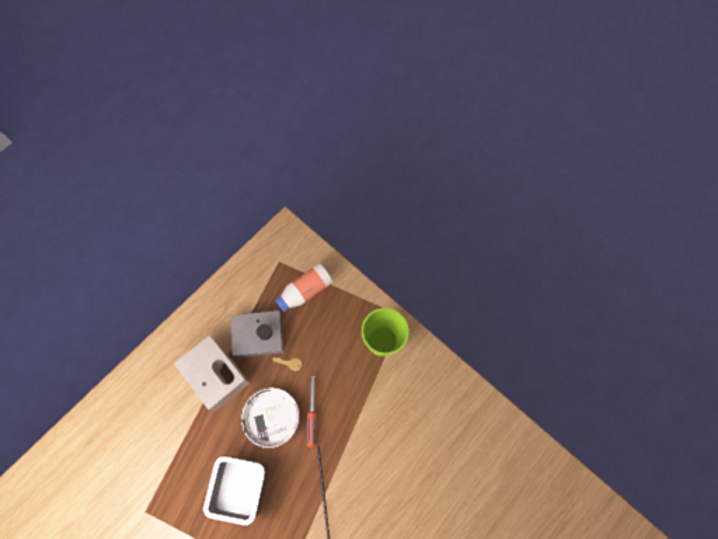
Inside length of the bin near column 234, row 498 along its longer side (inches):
3.2
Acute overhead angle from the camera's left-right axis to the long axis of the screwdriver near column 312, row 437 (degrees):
90
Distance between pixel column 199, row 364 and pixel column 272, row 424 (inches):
6.7
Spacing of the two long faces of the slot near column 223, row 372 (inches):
1.0
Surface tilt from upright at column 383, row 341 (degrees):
90
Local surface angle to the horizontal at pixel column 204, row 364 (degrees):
1
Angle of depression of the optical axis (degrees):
72
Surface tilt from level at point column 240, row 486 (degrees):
0
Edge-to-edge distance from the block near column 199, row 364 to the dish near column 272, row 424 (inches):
1.0
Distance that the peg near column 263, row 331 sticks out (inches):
0.7
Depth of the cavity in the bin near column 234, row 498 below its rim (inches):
2.2
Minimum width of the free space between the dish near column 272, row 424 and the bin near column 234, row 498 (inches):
1.0
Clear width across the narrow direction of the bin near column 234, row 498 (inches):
2.8
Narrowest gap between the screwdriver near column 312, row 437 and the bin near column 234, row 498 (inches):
3.0
